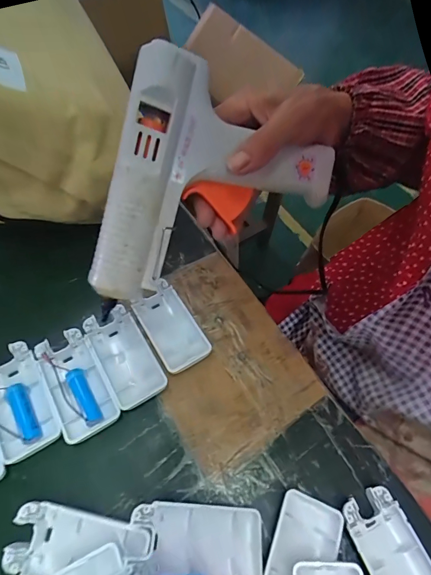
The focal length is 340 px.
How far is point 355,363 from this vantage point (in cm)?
38.4

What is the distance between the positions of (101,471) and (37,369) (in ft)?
0.336

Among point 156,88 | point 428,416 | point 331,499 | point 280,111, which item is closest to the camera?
point 156,88

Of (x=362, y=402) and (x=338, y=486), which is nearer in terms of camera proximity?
(x=338, y=486)

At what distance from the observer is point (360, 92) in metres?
0.269

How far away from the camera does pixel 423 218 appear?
26.6 centimetres

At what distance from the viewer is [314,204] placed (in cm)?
28.0

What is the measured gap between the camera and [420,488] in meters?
0.363

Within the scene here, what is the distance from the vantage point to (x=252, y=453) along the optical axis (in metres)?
0.282

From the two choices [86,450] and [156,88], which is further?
[86,450]

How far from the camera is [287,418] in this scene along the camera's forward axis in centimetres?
29.9

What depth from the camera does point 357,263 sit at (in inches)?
15.58

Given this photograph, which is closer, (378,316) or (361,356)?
(378,316)

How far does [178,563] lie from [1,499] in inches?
5.60

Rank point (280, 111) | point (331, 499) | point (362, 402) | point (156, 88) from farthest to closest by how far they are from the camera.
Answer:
point (362, 402), point (331, 499), point (280, 111), point (156, 88)

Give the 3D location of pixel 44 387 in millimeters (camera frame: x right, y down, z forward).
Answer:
(-147, 86, 290)

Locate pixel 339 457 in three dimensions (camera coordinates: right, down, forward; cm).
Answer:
(10.4, 14.3, 28.6)

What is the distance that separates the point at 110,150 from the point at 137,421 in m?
0.241

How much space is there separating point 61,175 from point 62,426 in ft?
0.694

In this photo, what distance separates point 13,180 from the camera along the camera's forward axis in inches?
11.46

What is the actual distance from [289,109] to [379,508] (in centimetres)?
30.5

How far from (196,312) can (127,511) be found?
6.92 inches

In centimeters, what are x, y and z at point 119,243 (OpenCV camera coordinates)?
(-6.6, -3.0, 23.1)
